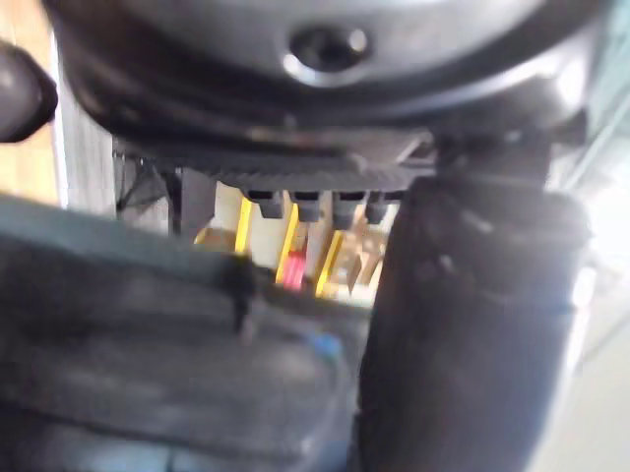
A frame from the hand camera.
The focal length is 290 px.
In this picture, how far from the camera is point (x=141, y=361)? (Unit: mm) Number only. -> 86
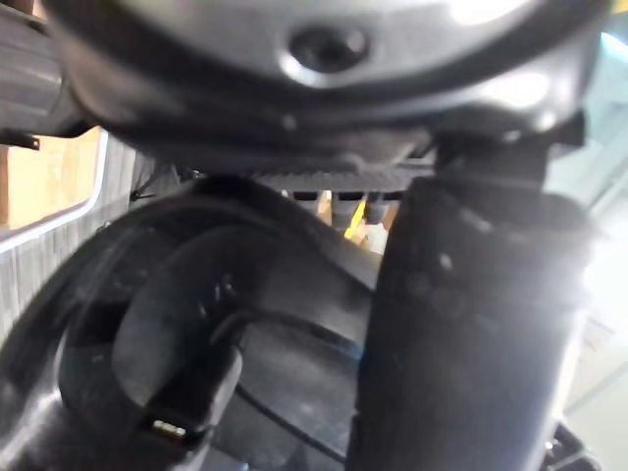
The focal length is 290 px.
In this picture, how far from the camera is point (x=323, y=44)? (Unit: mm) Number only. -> 42
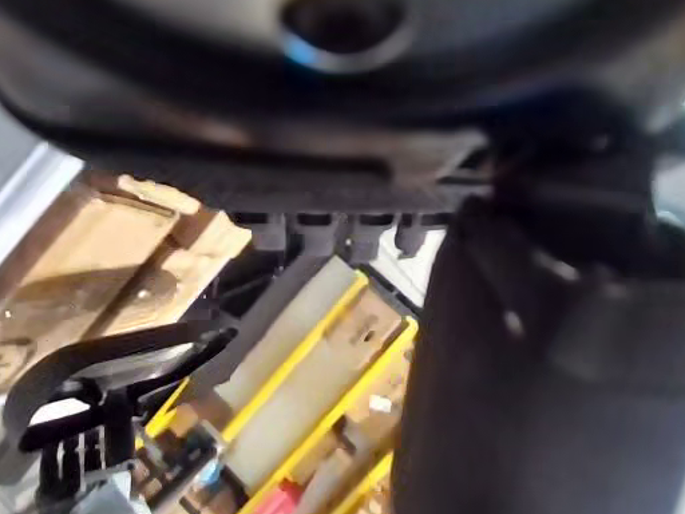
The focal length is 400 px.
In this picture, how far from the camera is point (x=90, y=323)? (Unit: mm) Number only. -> 505
